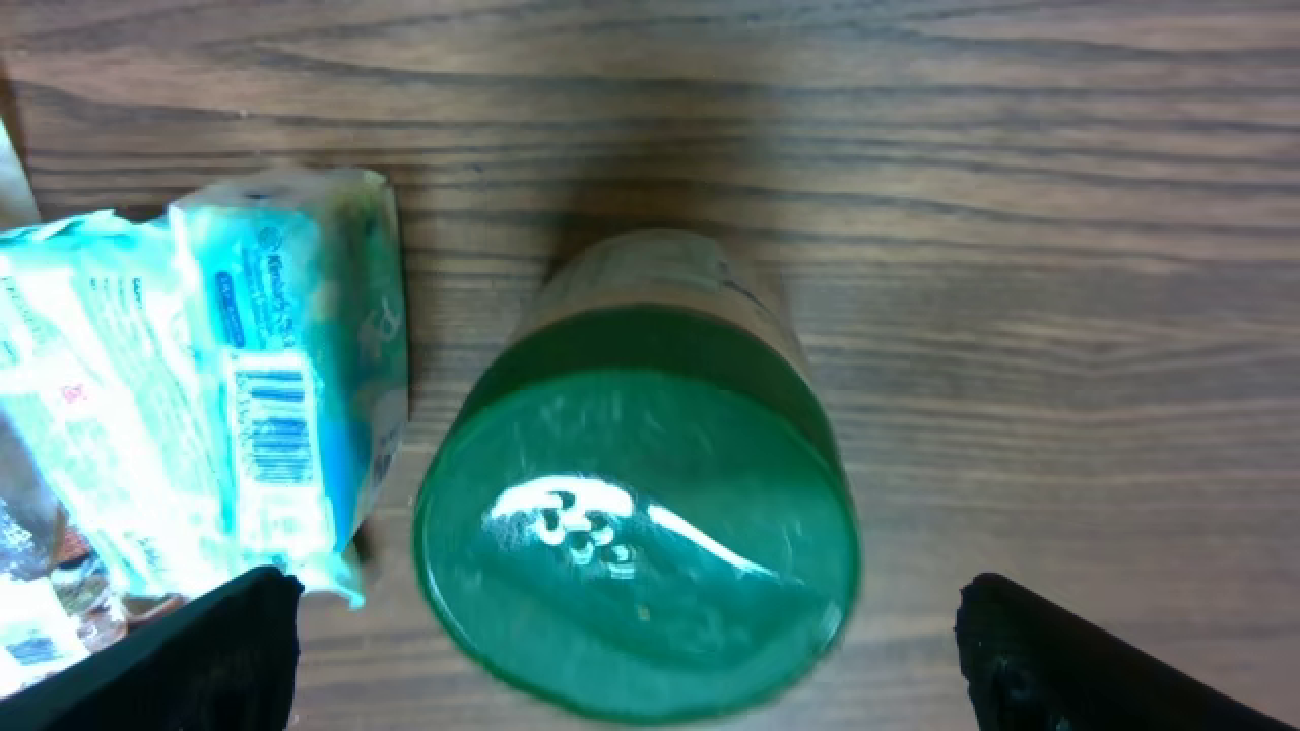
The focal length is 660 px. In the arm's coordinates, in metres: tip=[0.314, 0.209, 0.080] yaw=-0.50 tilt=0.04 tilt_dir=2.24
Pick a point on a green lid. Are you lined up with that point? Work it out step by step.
Green lid: at (638, 537)
Spot straight below the gripper: (643, 594)
Error right in the picture ~ -0.001 m
Error up in the picture ~ 0.010 m
Picture right, in the arm's axes = (cos(yaw), sin(yaw)) = (cos(-0.50), sin(-0.50)) = (0.878, -0.479)
Picture up, in the arm's axes = (-sin(yaw), cos(yaw)) = (0.479, 0.878)
Move = error right * picture right + error up * picture up = -0.001 * (0.878, -0.479) + 0.010 * (0.479, 0.878) = (0.004, 0.009) m
Target = tip + move = (0.314, 0.209) + (0.004, 0.009) = (0.318, 0.218) m
Length of the move = sqrt(0.004**2 + 0.009**2) = 0.010 m
Lined up (within 0.02 m)? 0.010 < 0.02, so yes
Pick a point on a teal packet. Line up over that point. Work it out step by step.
Teal packet: at (250, 378)
Spot straight below the gripper: (643, 594)
Error right in the picture ~ -0.076 m
Error up in the picture ~ 0.016 m
Picture right, in the arm's axes = (cos(yaw), sin(yaw)) = (cos(-0.50), sin(-0.50)) = (0.878, -0.479)
Picture up, in the arm's axes = (-sin(yaw), cos(yaw)) = (0.479, 0.878)
Move = error right * picture right + error up * picture up = -0.076 * (0.878, -0.479) + 0.016 * (0.479, 0.878) = (-0.059, 0.050) m
Target = tip + move = (0.314, 0.209) + (-0.059, 0.050) = (0.255, 0.259) m
Length of the move = sqrt((-0.059)**2 + 0.050**2) = 0.077 m
Lined up to begin with (within 0.02 m)? 0.077 >= 0.02, so no
